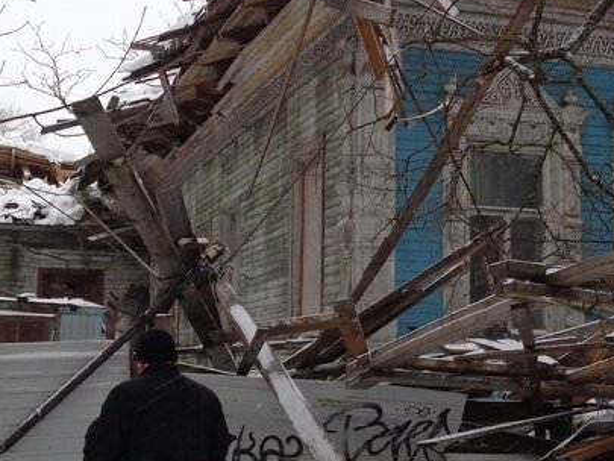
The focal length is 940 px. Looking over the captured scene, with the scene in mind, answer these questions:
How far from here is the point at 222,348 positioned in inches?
264

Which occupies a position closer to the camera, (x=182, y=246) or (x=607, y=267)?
(x=607, y=267)

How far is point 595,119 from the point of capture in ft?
33.4

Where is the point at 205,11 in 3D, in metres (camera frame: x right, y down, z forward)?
(-1.06, -2.28, 9.97)

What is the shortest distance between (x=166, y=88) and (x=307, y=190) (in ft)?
10.7

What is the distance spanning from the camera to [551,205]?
9758 millimetres

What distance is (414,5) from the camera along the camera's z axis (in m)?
9.27

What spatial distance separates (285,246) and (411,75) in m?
2.61

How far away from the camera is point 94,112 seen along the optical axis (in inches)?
189

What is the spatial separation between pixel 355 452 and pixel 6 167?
13398mm

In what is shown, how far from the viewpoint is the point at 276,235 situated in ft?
37.0

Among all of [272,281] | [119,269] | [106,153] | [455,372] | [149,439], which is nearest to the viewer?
[149,439]

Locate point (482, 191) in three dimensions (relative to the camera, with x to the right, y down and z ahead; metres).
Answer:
(1.81, -0.39, 9.82)

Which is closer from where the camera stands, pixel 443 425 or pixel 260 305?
pixel 443 425

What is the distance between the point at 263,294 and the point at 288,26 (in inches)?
136

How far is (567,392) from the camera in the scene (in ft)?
21.6

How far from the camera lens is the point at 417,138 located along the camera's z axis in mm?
9498

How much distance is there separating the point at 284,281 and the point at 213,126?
10.7ft

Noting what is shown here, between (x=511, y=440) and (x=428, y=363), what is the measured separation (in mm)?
1105

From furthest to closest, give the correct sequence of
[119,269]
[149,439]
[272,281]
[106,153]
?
[119,269], [272,281], [106,153], [149,439]

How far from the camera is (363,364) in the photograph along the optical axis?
604 cm

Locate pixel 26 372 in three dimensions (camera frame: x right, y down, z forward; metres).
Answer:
(-1.96, 0.99, 6.52)

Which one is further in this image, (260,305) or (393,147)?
(260,305)
